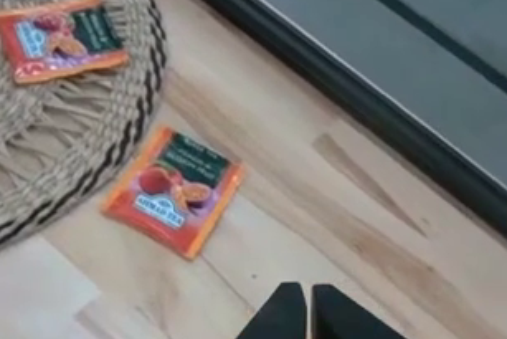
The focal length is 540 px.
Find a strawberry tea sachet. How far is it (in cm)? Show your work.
Pixel: (61, 42)
Edge pixels: (6, 49), (112, 28)
Span in pixels = √((112 - 6)² + (49 - 28)²) = 108 px
True span ≈ 7.3 cm
Depth = focal length · true span / span in pixels = 540 · 7.3 / 108 = 36.5 cm
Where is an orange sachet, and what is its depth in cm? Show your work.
Pixel: (175, 189)
Edge pixels: (131, 166), (220, 214)
Span in pixels = √((220 - 131)² + (214 - 166)²) = 101 px
True span ≈ 6.4 cm
Depth = focal length · true span / span in pixels = 540 · 6.4 / 101 = 34.2 cm
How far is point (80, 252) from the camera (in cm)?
31.3
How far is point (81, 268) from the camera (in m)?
0.309
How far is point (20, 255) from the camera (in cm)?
30.3
